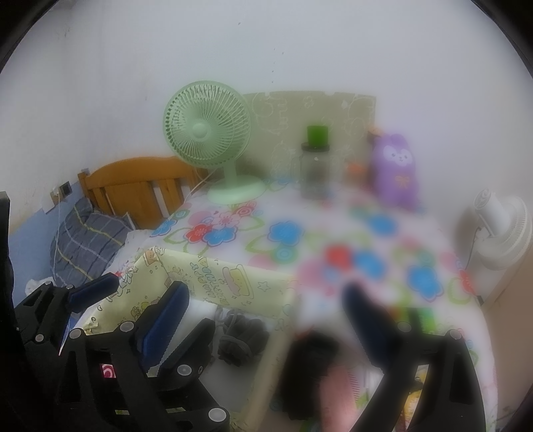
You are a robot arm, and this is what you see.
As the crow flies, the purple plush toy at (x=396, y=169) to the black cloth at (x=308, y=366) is 19.5 inches.
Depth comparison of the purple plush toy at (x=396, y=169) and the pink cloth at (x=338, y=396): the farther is the purple plush toy.
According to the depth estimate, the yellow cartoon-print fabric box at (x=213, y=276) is 9.0 inches from the camera.
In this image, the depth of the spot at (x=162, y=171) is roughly 28.3 inches.
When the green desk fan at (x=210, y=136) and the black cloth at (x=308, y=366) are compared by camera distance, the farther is the green desk fan.
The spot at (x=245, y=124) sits 16.0 inches from the camera.
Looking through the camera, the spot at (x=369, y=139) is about 20.5 inches away.
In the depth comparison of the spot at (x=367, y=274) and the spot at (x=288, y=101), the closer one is the spot at (x=367, y=274).
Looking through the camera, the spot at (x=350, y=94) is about 18.2 inches away.
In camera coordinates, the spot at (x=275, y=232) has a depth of 16.7 inches.
